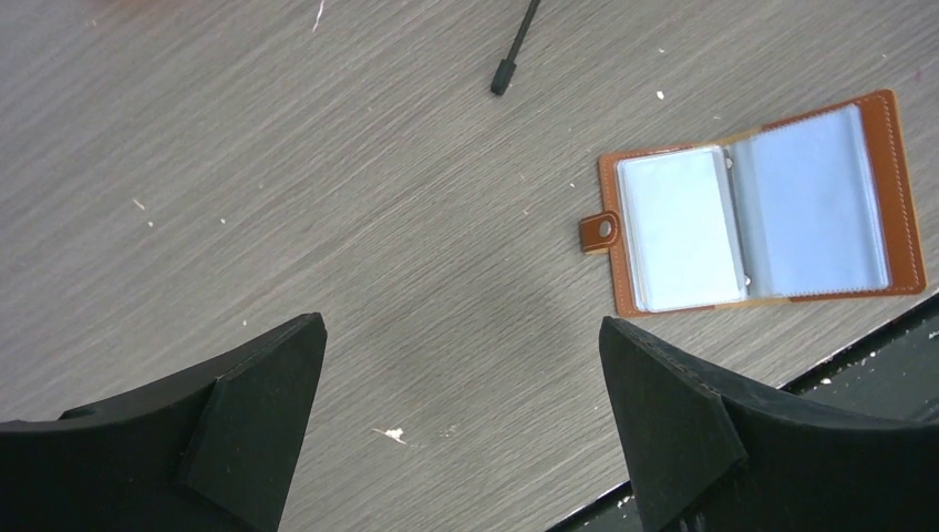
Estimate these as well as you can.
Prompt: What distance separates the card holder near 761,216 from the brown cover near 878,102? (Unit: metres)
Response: 0.075

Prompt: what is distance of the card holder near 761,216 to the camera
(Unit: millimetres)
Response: 275

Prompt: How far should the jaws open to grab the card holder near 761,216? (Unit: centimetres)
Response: 10.1

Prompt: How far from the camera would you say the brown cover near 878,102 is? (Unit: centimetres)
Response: 23.7

